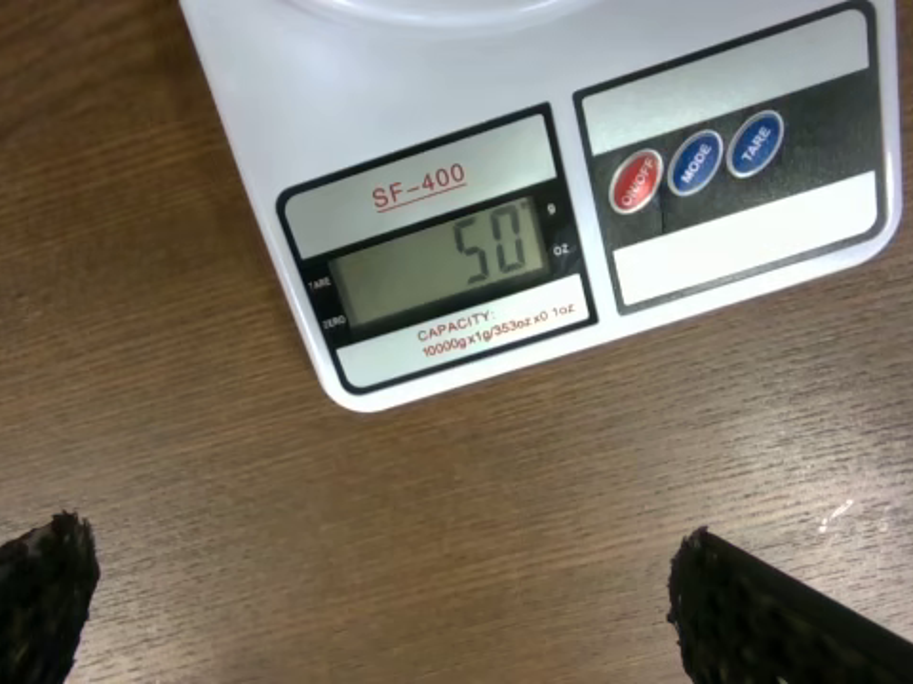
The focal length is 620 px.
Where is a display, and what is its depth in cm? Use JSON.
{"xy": [463, 255], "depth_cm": 15.4}
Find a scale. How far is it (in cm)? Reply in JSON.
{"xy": [552, 171], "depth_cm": 14.8}
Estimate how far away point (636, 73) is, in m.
0.141
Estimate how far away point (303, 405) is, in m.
0.182
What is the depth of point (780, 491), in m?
0.184
